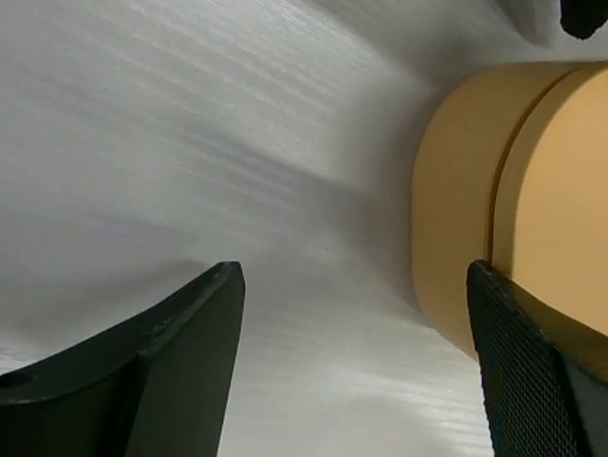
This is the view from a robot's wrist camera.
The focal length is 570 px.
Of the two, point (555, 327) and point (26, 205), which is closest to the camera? point (555, 327)
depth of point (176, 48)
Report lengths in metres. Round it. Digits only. 0.14
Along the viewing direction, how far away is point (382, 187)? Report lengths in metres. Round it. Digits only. 0.18
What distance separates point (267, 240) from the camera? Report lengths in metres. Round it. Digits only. 0.17
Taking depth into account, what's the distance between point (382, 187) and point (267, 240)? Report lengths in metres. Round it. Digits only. 0.04
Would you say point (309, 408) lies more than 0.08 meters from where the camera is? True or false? true
